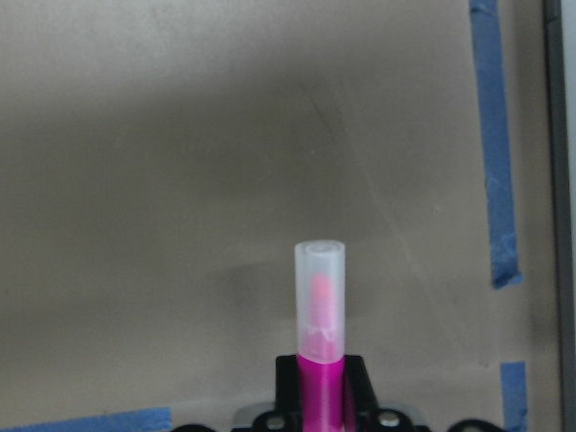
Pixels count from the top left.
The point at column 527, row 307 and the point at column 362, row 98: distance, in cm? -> 10.3 cm
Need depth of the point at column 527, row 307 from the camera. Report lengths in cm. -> 17.5 cm
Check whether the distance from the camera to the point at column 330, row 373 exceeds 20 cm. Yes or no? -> no
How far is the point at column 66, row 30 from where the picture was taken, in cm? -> 15.9 cm
